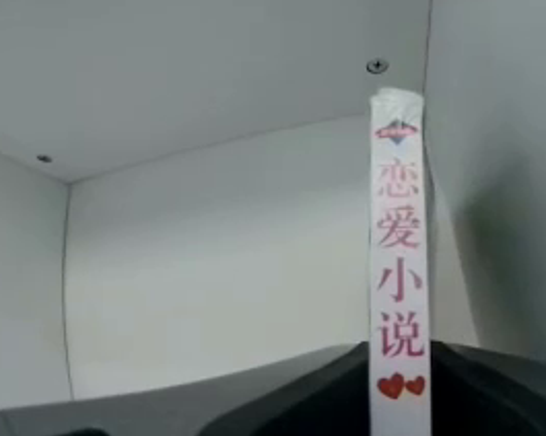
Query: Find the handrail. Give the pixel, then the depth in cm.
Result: Not found
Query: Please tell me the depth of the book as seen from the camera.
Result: 9.1 centimeters
